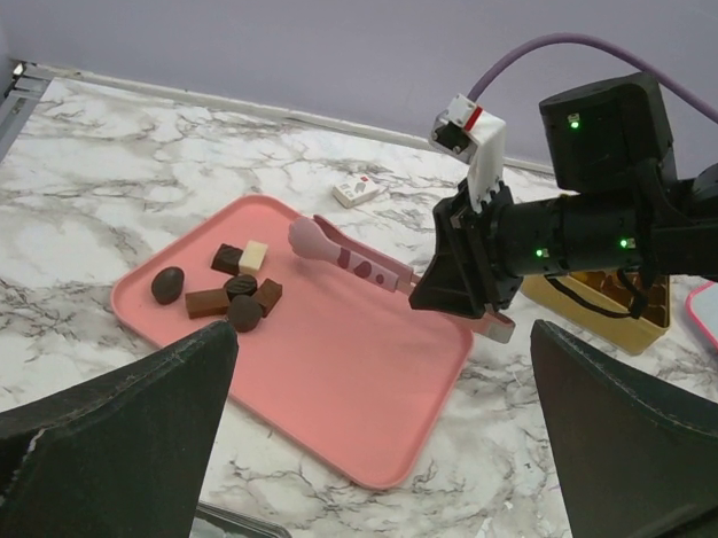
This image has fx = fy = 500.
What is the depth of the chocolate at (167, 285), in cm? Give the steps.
Real size: about 3.3 cm
Endpoints: (155, 298), (182, 270)
Apparent size = sqrt((182 - 155)^2 + (298 - 270)^2) = 39 px
Depth = focal length * real size / apparent size = 500 * 3.3 / 39 = 42.3 cm
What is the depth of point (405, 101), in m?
0.76
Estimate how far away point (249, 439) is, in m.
0.40
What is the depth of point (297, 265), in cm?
53.3
